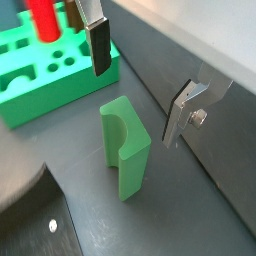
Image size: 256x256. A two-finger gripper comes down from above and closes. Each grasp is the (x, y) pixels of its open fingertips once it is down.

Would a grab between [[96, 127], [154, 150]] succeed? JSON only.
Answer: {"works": true}

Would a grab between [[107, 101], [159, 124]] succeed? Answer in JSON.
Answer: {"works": false, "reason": "slips"}

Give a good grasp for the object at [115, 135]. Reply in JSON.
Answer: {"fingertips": [[94, 143], [151, 144]]}

